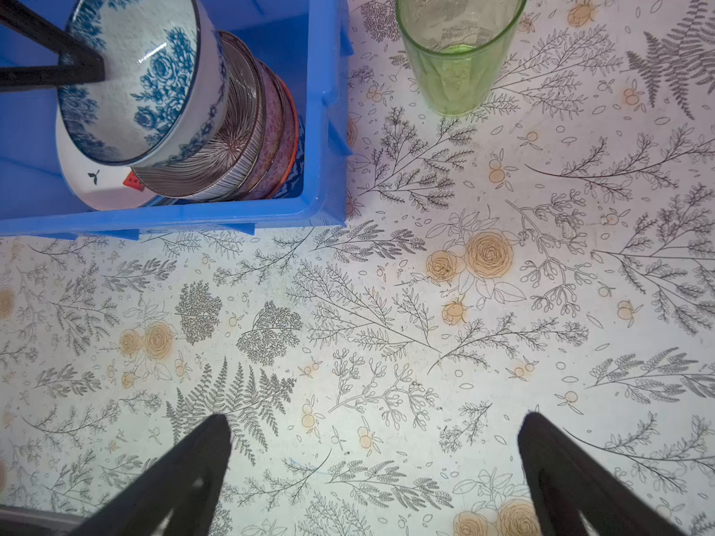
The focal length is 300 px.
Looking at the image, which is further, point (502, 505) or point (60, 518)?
point (60, 518)

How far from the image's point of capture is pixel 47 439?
0.391 m

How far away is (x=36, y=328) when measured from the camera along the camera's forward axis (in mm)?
411

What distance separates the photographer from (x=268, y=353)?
0.310 metres

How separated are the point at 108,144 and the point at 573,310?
1.175ft

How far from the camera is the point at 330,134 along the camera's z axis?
0.242 meters

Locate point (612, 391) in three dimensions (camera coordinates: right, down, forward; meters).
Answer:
(0.196, 0.088, 0.221)

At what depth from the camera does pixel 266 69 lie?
0.225m

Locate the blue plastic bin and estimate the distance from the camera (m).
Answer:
(136, 218), 0.240 m

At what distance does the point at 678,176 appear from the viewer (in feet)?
0.713

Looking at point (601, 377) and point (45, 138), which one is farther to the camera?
point (45, 138)

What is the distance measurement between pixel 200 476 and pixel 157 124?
0.238 meters

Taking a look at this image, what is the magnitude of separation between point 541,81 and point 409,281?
201 mm

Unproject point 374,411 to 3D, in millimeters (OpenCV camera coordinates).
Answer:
(16, 121, 275)

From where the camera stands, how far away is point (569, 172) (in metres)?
0.240

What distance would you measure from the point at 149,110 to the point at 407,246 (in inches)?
8.88

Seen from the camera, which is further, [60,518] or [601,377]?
[60,518]

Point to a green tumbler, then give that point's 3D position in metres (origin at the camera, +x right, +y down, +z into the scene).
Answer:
[457,60], at (0.064, -0.124, 0.186)

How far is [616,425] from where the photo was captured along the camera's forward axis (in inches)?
8.63
